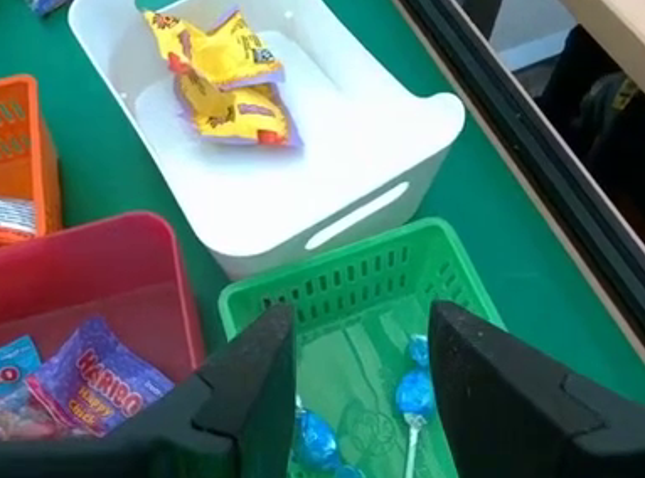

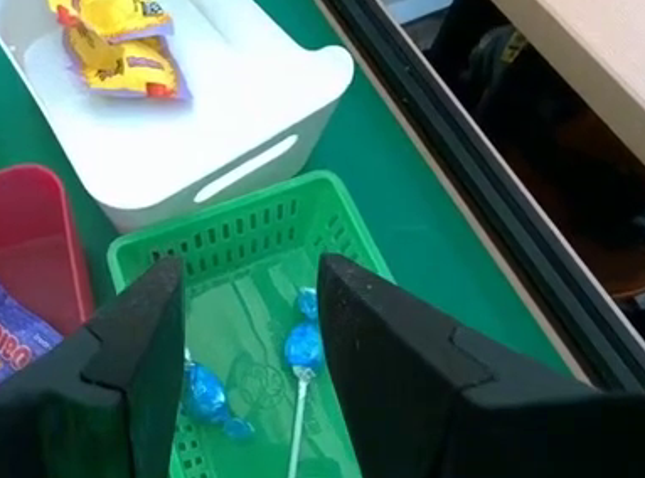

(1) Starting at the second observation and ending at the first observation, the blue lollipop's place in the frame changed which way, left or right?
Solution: right
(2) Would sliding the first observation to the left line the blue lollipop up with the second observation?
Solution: yes
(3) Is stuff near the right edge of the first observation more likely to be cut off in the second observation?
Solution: no
